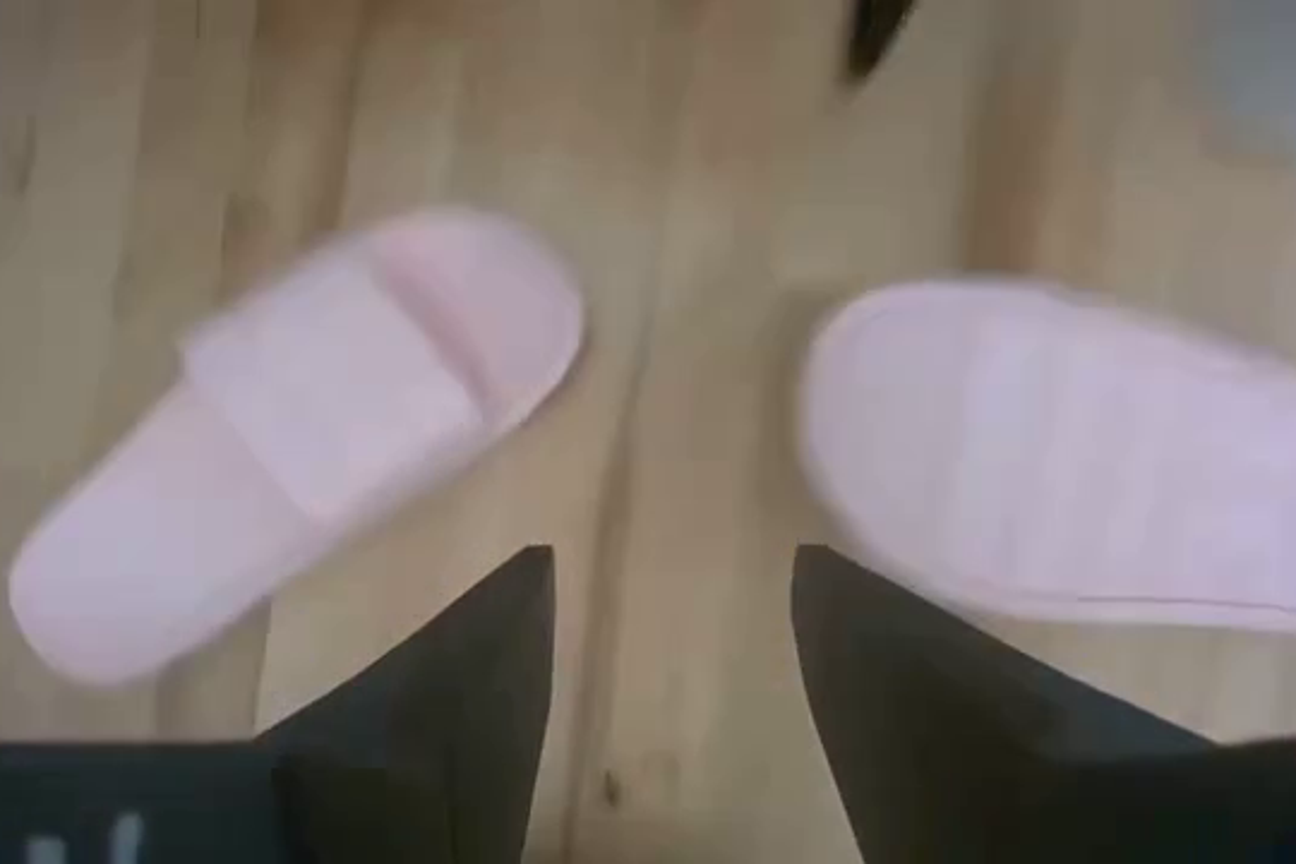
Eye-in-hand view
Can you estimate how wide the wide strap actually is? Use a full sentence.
To fit around the wide strap, the fingers should spread 2.8 in.

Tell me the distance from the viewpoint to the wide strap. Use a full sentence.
The estimated depth of the wide strap from the camera is 10.7 in.

